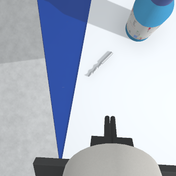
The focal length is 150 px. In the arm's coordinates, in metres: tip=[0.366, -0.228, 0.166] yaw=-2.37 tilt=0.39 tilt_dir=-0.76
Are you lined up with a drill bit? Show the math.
Drill bit: at (100, 63)
Going straight down, the gripper lands at: (107, 103)
Gap right in the picture ≈ -0.017 m
Gap up in the picture ≈ 0.075 m
Picture right, in the arm's axes = (cos(yaw), sin(yaw)) = (cos(-2.37), sin(-2.37)) = (-0.717, -0.697)
Picture up, in the arm's axes = (-sin(yaw), cos(yaw)) = (0.697, -0.717)
Move = gap right × picture right + gap up × picture up = -0.017 × (-0.717, -0.697) + 0.075 × (0.697, -0.717) = (0.064, -0.042) m
Target = tip + move = (0.366, -0.228) + (0.064, -0.042) = (0.430, -0.270) m
Length of the move = √(0.064² + (-0.042)²) = 0.077 m
Lined up (within 0.02 m)? 0.077 ≥ 0.02, so no
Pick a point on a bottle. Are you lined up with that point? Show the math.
Bottle: at (147, 17)
Going straight down, the gripper lands at: (107, 103)
Gap right in the picture ≈ 0.041 m
Gap up in the picture ≈ 0.124 m
Picture right, in the arm's axes = (cos(yaw), sin(yaw)) = (cos(-2.37), sin(-2.37)) = (-0.717, -0.697)
Picture up, in the arm's axes = (-sin(yaw), cos(yaw)) = (0.697, -0.717)
Move = gap right × picture right + gap up × picture up = 0.041 × (-0.717, -0.697) + 0.124 × (0.697, -0.717) = (0.057, -0.117) m
Target = tip + move = (0.366, -0.228) + (0.057, -0.117) = (0.423, -0.345) m
Length of the move = √(0.057² + (-0.117)²) = 0.130 m
Lined up (within 0.02 m)? 0.130 ≥ 0.02, so no
